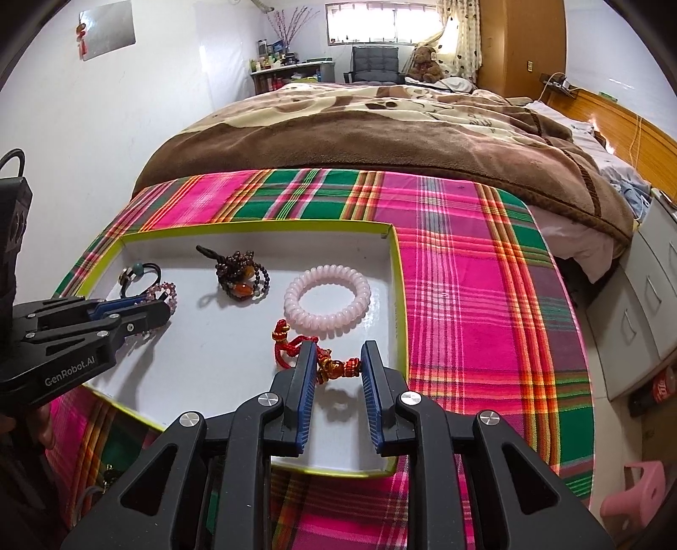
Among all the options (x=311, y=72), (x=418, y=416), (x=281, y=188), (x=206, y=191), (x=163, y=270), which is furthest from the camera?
(x=311, y=72)

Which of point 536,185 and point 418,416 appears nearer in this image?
point 418,416

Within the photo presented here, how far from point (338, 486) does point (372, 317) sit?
0.101 meters

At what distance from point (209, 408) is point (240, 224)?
0.435 feet

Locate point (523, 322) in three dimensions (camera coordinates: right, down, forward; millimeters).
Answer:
(130, 27, 146)

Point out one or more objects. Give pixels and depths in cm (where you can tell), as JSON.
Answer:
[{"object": "red knotted cord bracelet", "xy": [334, 365]}, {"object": "pink stool", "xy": [634, 494]}, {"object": "dark beaded bracelet", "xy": [243, 277]}, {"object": "plaid cloth", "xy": [464, 274], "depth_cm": 17.8}, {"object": "pink coil tie", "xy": [328, 298]}]

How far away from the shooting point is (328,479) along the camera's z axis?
0.100 metres

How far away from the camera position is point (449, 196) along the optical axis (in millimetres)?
249

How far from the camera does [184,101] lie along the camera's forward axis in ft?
4.112

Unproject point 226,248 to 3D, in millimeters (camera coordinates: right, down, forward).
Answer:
(-90, -29, 198)

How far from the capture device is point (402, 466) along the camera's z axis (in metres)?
0.101

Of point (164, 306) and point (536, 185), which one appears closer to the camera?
point (164, 306)

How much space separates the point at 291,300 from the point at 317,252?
0.143ft

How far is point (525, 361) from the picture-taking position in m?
0.128

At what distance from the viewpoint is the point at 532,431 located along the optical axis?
98 millimetres

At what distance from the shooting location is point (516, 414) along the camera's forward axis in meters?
0.107

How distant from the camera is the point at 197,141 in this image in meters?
0.625

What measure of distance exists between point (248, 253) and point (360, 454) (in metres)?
0.147
